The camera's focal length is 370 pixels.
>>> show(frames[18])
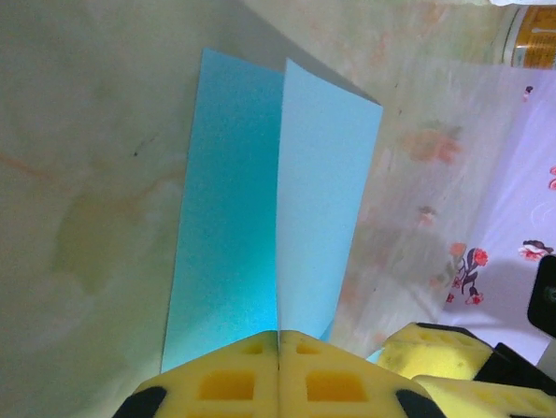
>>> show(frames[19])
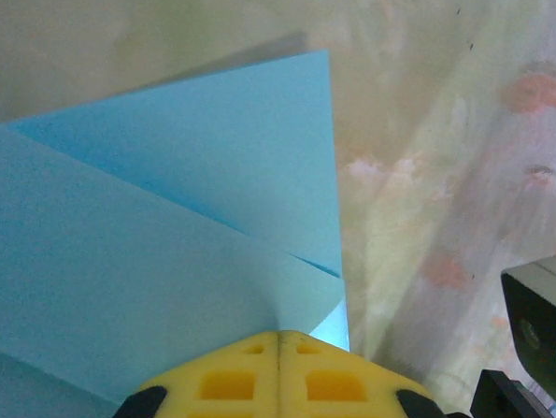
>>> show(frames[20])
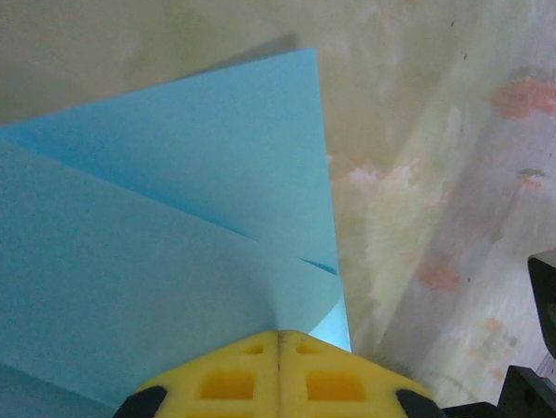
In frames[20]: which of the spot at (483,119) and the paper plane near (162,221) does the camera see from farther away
The spot at (483,119).
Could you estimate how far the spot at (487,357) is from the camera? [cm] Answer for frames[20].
26.8cm.
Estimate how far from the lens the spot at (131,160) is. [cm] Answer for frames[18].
7.0cm.
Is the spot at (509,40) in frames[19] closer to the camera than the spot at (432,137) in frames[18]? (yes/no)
Yes.
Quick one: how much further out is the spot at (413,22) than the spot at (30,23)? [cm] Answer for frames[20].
6.1cm.
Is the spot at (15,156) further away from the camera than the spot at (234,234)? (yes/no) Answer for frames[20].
No.
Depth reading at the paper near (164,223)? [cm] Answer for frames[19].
6.4cm.
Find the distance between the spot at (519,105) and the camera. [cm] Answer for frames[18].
58.6cm.
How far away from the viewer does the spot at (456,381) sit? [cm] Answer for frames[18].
15.4cm.
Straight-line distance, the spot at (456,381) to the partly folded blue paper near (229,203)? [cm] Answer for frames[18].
12.9cm.
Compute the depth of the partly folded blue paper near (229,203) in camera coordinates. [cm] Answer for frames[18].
9.6cm.
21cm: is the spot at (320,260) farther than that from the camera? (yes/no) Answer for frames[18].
No.
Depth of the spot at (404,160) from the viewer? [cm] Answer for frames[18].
20.4cm.
